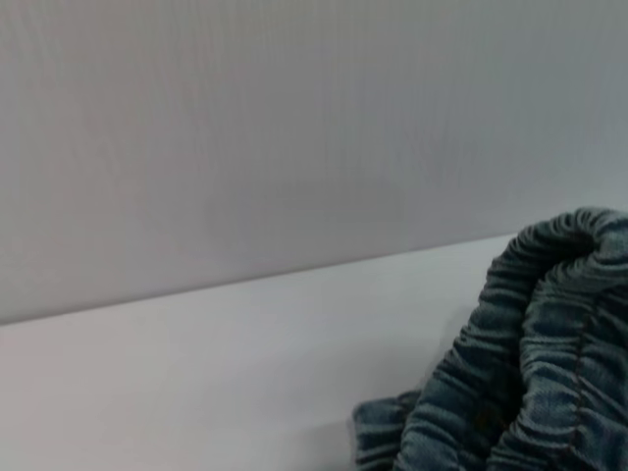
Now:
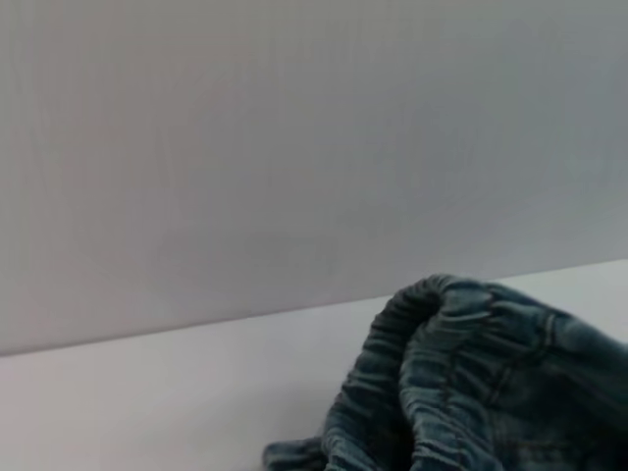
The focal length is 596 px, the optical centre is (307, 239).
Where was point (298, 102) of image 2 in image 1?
[373, 21]
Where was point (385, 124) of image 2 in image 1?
[474, 43]
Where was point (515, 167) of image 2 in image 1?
[626, 90]
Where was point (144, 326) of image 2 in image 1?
[207, 284]
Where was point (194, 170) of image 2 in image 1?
[255, 109]
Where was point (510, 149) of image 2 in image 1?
[621, 69]
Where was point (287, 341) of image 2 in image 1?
[362, 299]
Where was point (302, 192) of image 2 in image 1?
[376, 131]
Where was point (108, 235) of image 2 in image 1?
[165, 187]
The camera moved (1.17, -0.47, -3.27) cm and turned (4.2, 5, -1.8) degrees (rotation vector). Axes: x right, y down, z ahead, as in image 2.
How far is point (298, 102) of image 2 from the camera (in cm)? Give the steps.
Same point in image 1: (373, 21)
Lens distortion: small
Without the rotation = (373, 21) rotated by (-4.2, -5, 1.8) degrees = (326, 72)
Shift in y = 72 - 102 = -30 px
Pixels from centre = 72 - 239 = -167 px
Depth = (focal length * move down - pixels from centre * move ahead) / shift = (596 * (-0.47) - (-167) * (-3.27)) / (-30) = (-280.12 - 546.09) / (-30) = -826.21 / (-30) = 27.5 cm
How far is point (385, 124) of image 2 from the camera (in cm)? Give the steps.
Same point in image 1: (474, 43)
Lens distortion: small
Without the rotation = (474, 43) rotated by (-4.2, -5, 1.8) degrees = (421, 98)
Shift in x = 421 - 385 = 36 px
Pixels from centre = 421 - 307 = 114 px
Depth = (focal length * move right - pixels from centre * move ahead) / shift = (596 * 1.17 - 114 * (-3.27)) / 36 = (697.32 - (-372.78)) / 36 = 1070.1 / 36 = 29.7 cm
